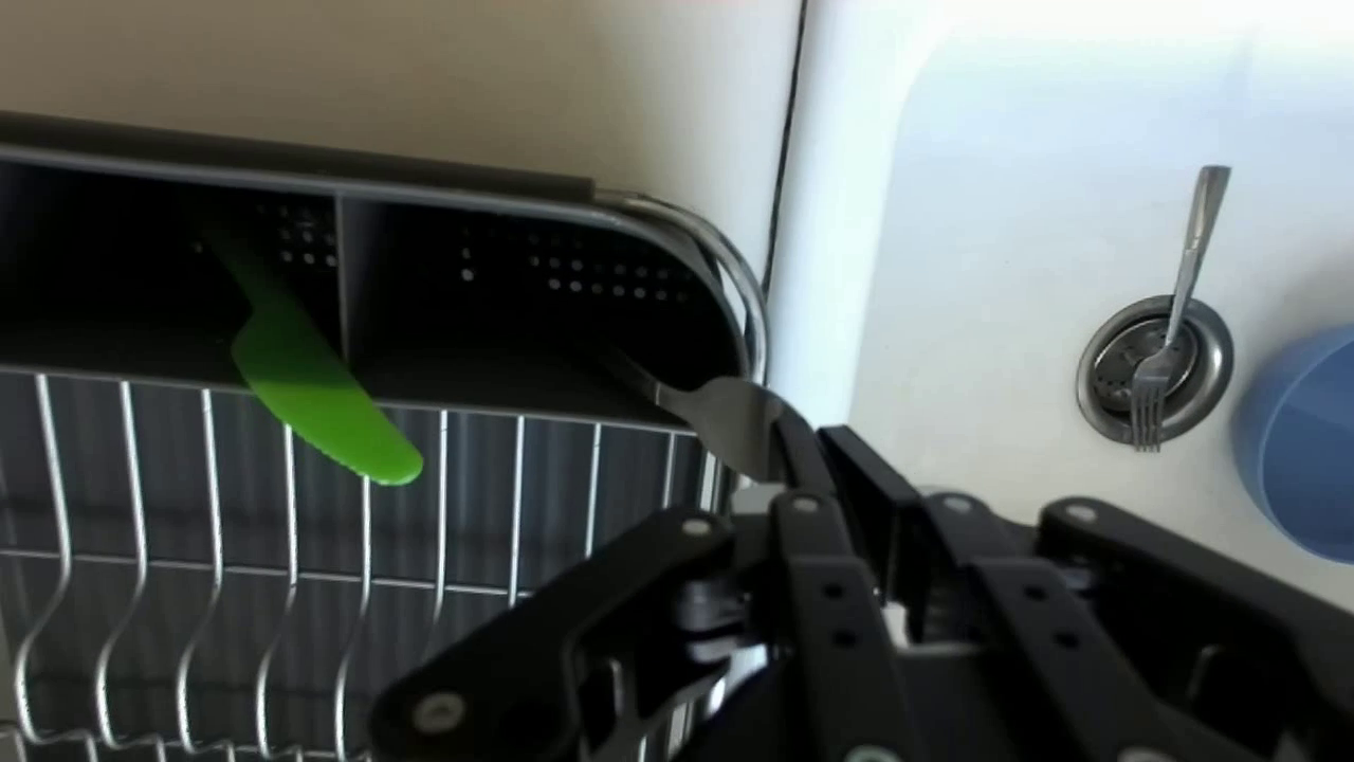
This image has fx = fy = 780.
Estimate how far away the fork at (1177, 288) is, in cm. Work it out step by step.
Physical size ≈ 19.9 cm
Edges: (1136, 450), (1208, 166)
Size in pixels = sqrt((1208 - 1136)^2 + (450 - 166)^2) = 293 px
Distance from the camera = focal length * physical size / size in pixels = 780 * 19.9 / 293 = 53.0 cm
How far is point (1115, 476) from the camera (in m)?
0.568
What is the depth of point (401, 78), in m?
0.317
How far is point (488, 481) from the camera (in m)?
0.319
